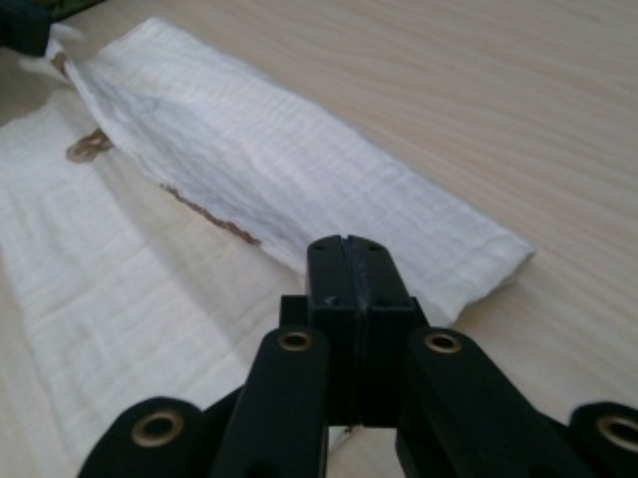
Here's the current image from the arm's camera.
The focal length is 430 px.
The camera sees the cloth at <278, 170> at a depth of 221 millimeters.
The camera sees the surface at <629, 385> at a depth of 151 millimeters.
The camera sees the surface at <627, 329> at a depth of 163 millimeters.
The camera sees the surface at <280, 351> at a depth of 68 millimeters.
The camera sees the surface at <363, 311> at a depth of 77 millimeters.
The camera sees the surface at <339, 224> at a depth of 196 millimeters.
